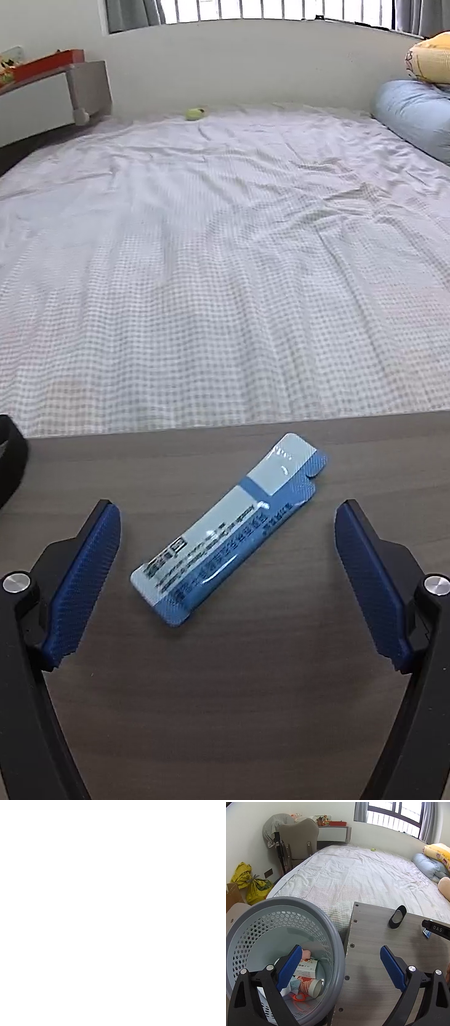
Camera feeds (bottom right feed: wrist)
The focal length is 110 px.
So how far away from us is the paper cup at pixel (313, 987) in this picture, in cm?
24.6cm

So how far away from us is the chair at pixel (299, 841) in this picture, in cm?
86.8cm

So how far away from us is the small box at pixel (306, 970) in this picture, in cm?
28.2cm

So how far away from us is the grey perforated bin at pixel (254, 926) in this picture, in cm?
20.9cm

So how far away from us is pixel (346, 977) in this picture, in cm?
14.0cm

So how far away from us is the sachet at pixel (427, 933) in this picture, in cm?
19.1cm

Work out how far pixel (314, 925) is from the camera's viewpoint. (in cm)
21.9cm

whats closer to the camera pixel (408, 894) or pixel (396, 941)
pixel (396, 941)

